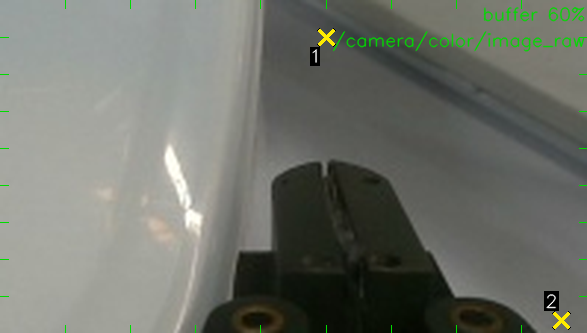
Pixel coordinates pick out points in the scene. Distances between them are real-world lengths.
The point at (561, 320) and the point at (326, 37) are 9.5 centimeters apart.
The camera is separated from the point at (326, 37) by 18.2 centimeters.
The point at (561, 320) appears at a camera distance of 13.6 centimeters.
